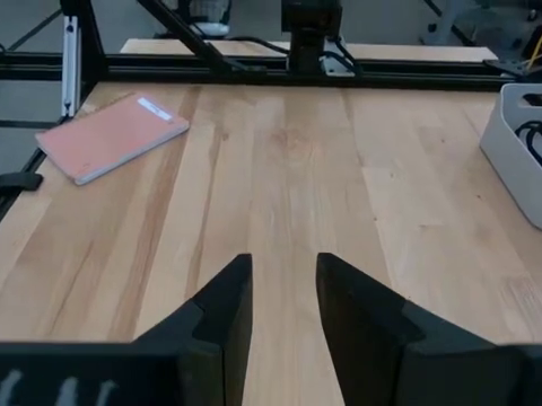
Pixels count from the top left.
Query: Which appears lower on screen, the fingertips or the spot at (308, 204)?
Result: the fingertips
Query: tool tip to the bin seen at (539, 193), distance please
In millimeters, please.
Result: approx. 397 mm
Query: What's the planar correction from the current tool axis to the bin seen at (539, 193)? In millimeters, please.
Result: 292 mm right, then 66 mm down
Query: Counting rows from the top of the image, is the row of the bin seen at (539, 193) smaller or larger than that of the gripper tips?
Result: smaller
